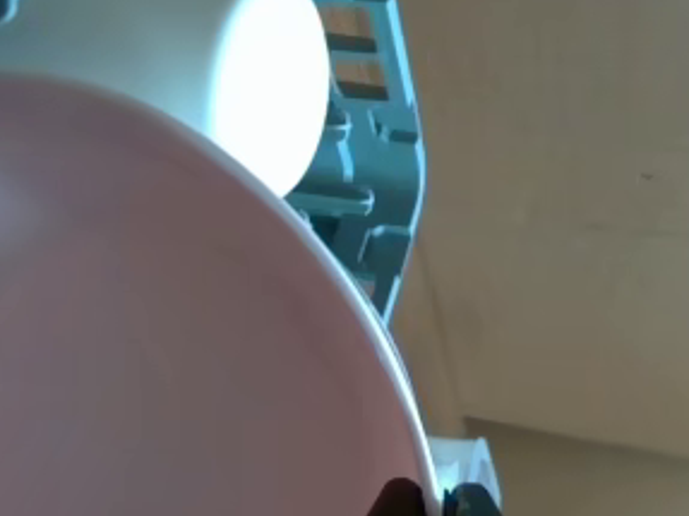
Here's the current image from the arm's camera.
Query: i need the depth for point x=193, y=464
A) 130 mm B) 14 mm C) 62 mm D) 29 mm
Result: A)
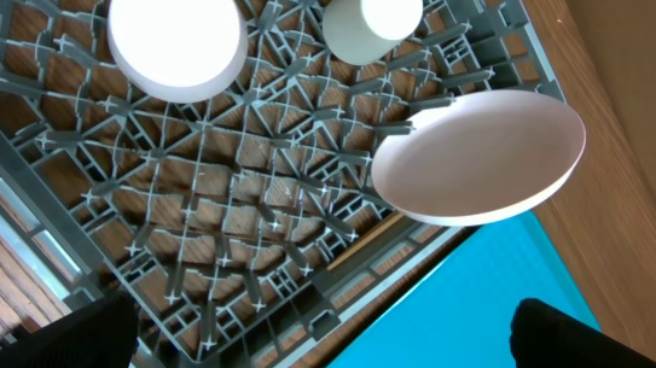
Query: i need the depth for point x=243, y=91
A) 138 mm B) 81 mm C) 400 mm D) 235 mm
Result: C)
